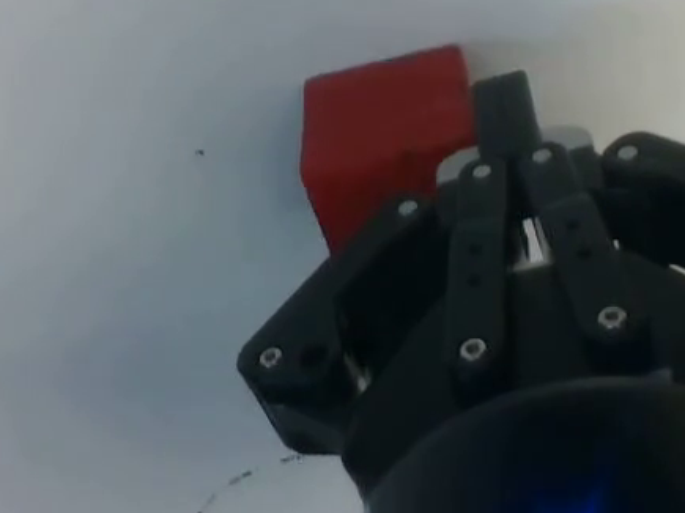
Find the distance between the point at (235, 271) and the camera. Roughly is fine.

34 cm.

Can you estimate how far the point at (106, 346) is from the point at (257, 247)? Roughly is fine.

8 cm.

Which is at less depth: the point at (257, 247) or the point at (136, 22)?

The point at (136, 22).

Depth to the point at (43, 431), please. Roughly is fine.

41 cm.

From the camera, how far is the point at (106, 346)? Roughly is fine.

37 cm.

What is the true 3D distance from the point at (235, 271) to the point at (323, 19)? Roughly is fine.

10 cm.

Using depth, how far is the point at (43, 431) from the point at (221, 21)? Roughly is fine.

21 cm.

